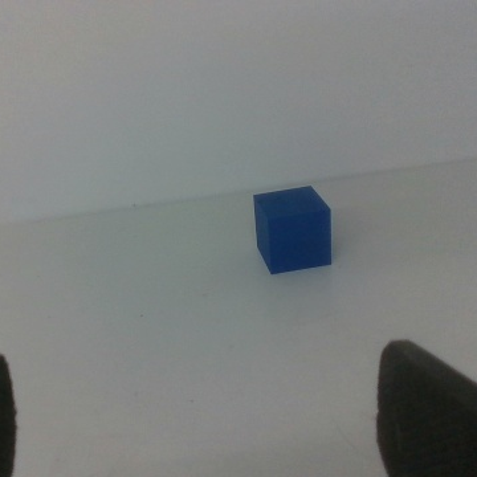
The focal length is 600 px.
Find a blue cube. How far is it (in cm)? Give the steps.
Location: (296, 228)
Edge pixels: (287, 190), (300, 269)
Span in pixels = sqrt((300 - 287)^2 + (269 - 190)^2) = 80 px
Actual span: about 6.7 cm
Distance = focal length * actual span / span in pixels = 600 * 6.7 / 80 = 50.2 cm
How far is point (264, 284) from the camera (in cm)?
48.7
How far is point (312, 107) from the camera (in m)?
0.618
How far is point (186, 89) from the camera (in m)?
0.604
